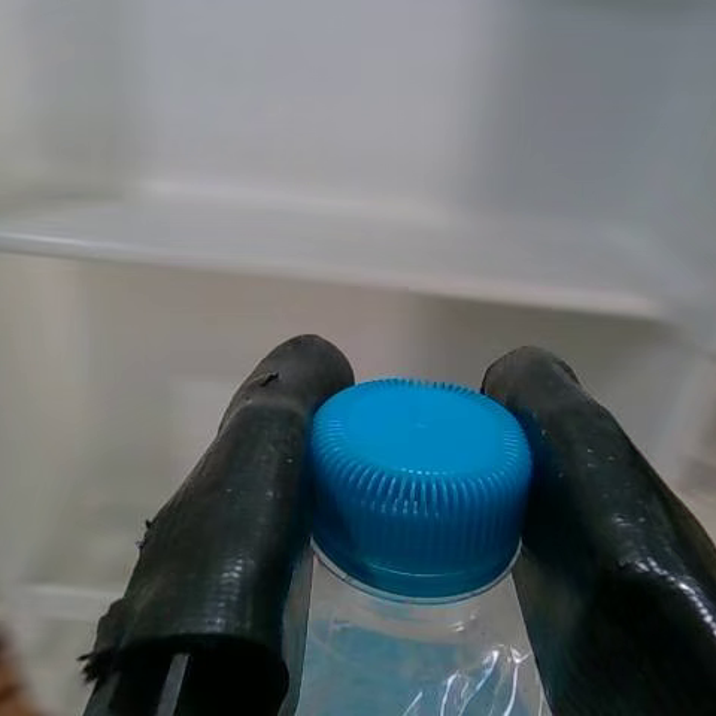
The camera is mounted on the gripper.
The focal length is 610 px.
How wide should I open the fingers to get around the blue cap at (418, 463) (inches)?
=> ~1.0 inches
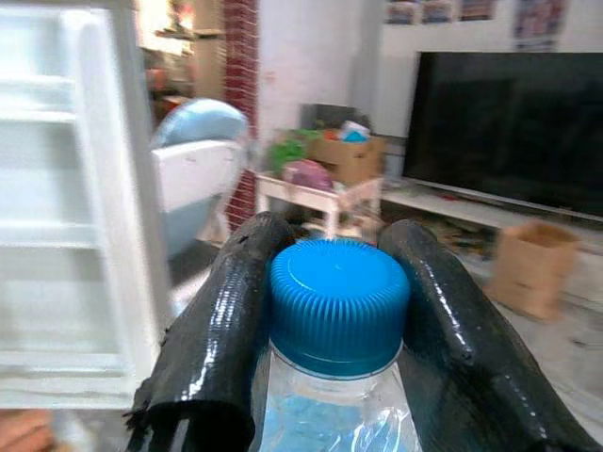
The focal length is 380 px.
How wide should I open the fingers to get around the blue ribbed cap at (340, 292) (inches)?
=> ~1.0 inches
